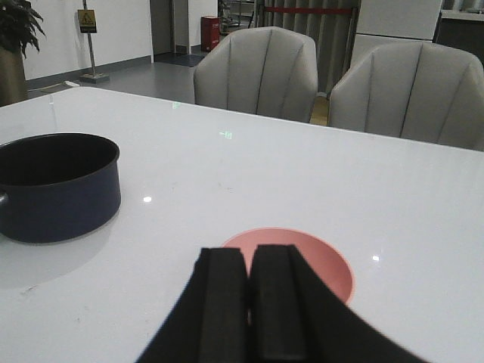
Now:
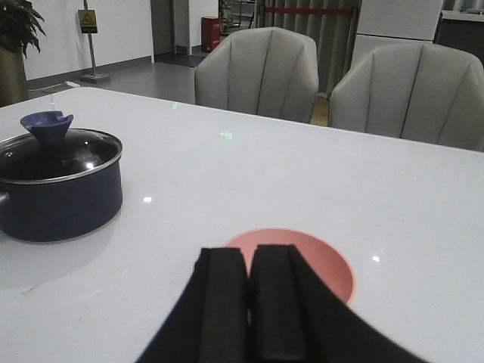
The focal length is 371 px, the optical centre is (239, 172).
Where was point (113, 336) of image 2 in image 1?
[112, 337]
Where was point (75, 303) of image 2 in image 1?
[74, 304]
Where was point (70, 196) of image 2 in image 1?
[69, 196]
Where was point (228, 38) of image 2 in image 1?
[227, 37]
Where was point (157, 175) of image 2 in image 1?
[156, 175]
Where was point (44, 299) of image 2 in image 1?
[43, 299]
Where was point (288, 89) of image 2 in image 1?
[287, 89]
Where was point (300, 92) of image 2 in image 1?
[300, 92]
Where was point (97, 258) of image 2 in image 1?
[96, 258]
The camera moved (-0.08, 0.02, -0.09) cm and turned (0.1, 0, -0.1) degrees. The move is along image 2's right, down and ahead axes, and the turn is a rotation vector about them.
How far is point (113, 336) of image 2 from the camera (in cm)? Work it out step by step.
Same point in image 1: (112, 337)
Lens distortion: small
Corrected for the turn = (112, 337) rotated by (-0.1, 0, 0.1) degrees = (112, 338)
Disparity in y = 338 - 336 = 2 px, too small to triangulate
Estimated depth ≈ 35.1 cm
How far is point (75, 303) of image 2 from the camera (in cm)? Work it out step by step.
Same point in image 1: (74, 304)
Lens distortion: small
Corrected for the turn = (74, 304) rotated by (-0.1, 0, 0.1) degrees = (74, 304)
Disparity in x = 74 - 75 = -1 px, too small to triangulate
Estimated depth ≈ 38.5 cm
